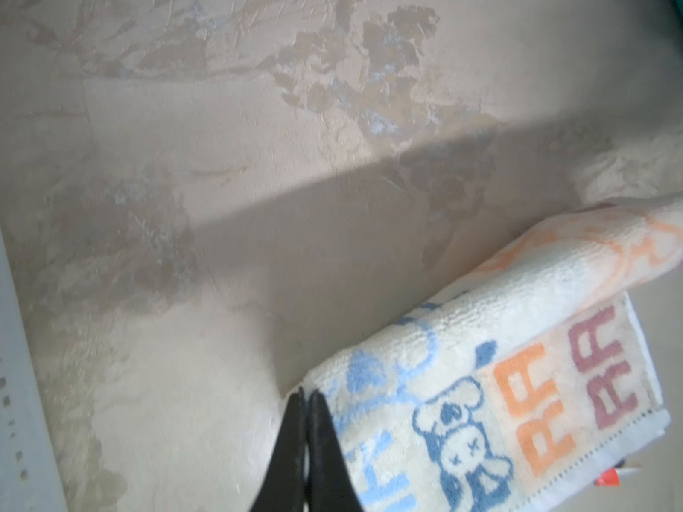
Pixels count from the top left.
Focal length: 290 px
### For the log: distance between pixel (182, 107) and pixel (93, 259)? Measure in inches. Digits only.
3.9

### For the log: distance between pixel (422, 287) and pixel (173, 181)? Measure in inches. Digits only.
6.9

### For the log: distance between pixel (141, 71) and pixel (646, 499)? Measure in inches. Digits only.
18.0

### is pixel (93, 259) closer than 3 inches to the camera
no

